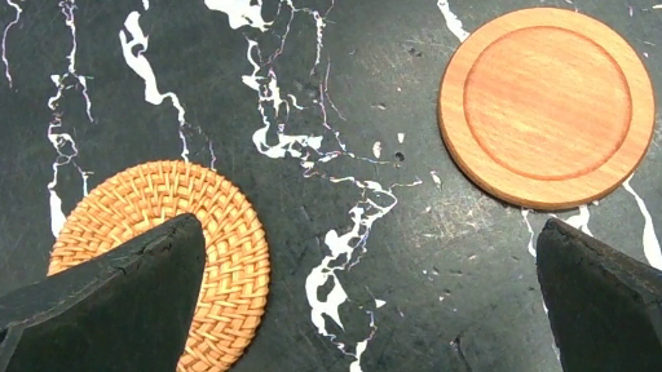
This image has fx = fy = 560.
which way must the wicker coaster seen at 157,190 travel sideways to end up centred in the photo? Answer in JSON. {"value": "right"}
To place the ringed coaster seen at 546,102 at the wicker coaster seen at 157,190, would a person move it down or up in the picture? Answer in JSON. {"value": "down"}
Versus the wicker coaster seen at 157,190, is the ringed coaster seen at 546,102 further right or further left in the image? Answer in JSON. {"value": "right"}
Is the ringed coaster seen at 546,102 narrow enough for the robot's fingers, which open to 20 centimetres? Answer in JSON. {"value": true}
